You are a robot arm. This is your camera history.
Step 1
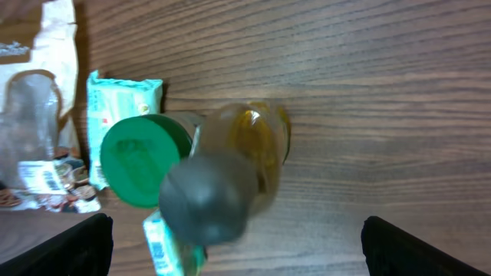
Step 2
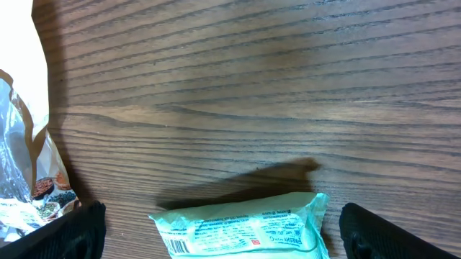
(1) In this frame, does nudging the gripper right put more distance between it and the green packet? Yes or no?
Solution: no
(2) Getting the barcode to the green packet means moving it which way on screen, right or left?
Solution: right
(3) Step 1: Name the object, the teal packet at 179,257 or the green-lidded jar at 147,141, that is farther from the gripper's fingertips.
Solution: the teal packet
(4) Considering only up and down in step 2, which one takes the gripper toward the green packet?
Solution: down
